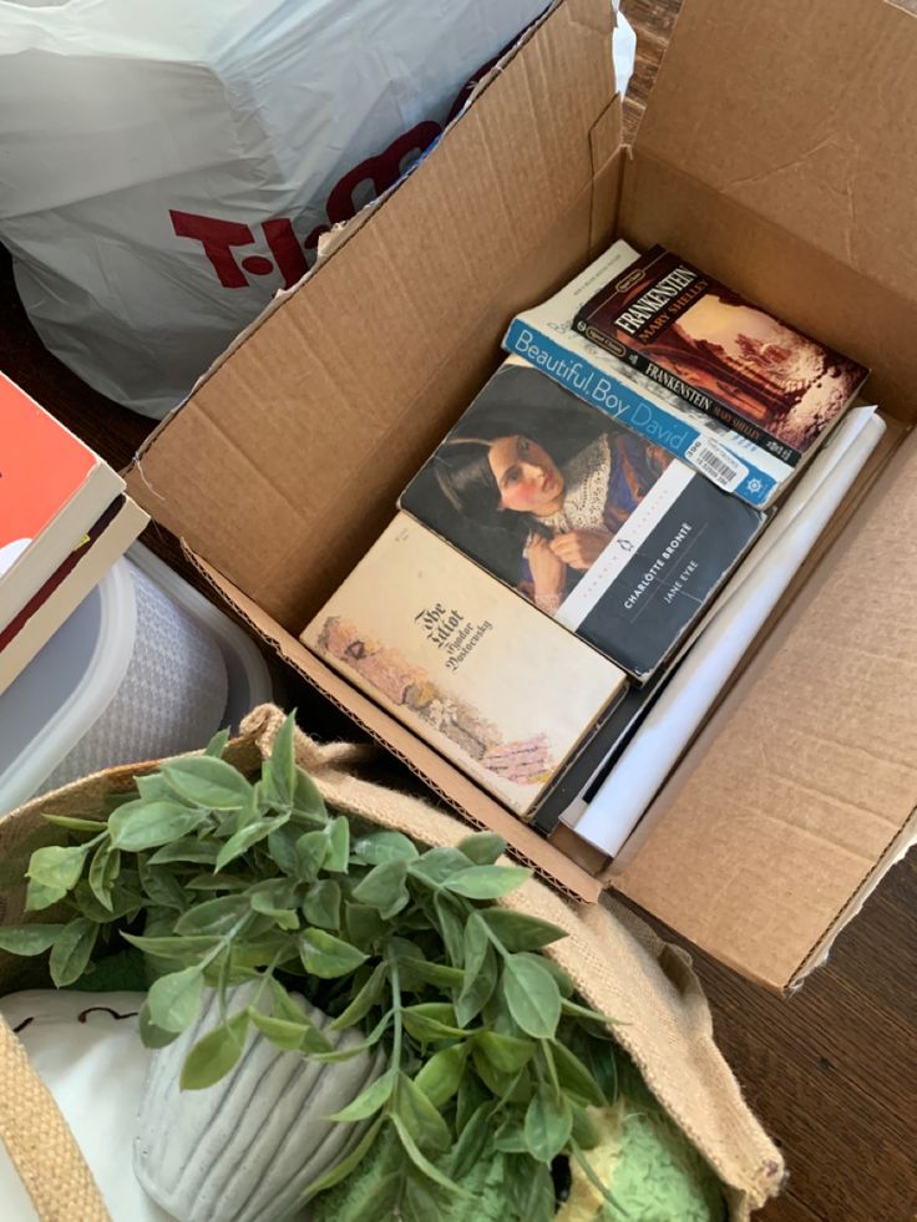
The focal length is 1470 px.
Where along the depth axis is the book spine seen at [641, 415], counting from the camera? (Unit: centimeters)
96.2 cm, roughly.
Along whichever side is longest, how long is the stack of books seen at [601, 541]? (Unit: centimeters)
Roughly 34.9 cm.
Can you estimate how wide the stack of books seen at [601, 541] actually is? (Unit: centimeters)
The stack of books seen at [601, 541]: about 23.4 cm.
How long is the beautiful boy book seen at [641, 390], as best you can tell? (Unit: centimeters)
Probably 20.1 cm.
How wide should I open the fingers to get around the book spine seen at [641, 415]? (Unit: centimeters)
roughly 2.3 cm
